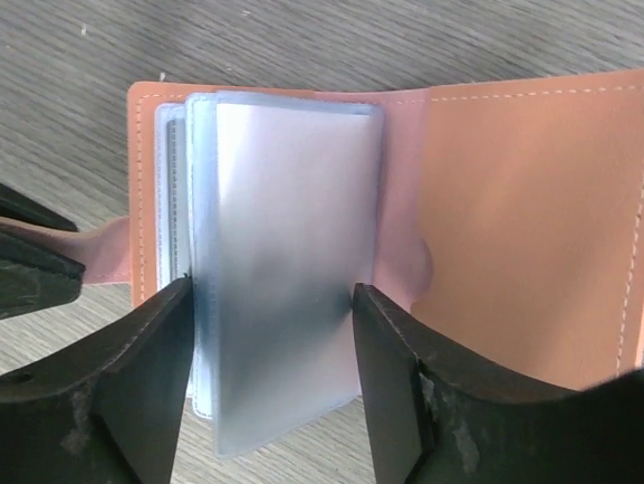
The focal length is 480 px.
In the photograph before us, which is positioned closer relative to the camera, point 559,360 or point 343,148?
point 559,360

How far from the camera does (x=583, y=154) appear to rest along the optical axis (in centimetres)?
11.4

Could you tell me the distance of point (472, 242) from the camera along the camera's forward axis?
0.137 m

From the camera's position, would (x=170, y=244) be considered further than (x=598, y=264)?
Yes

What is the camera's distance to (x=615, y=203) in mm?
111

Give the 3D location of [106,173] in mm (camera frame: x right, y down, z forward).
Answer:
(-81, -26, 175)

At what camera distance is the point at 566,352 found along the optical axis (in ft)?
0.401

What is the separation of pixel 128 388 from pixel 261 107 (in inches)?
2.99

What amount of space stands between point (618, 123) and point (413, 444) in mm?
80

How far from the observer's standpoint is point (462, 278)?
0.460 feet

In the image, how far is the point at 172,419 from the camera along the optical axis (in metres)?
0.118

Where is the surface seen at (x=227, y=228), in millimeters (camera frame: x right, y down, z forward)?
(-25, -3, 124)

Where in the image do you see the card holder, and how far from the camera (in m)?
[542, 216], 0.122 m

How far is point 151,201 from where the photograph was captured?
14.4 cm

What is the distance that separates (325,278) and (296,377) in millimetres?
31

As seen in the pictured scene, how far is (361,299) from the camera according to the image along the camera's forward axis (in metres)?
0.138

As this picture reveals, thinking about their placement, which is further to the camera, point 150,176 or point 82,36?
point 82,36

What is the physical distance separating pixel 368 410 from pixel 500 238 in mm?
57
